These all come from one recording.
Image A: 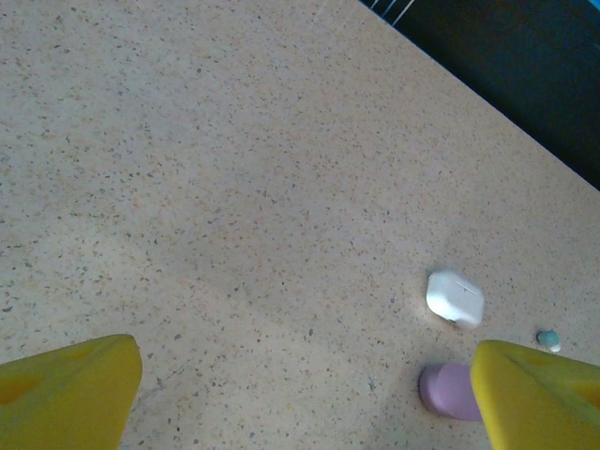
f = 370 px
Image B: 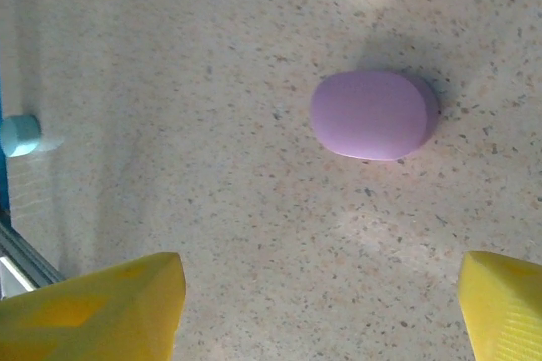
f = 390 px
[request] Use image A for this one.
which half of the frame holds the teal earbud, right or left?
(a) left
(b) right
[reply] b
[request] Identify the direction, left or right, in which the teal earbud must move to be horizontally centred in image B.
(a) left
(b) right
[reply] b
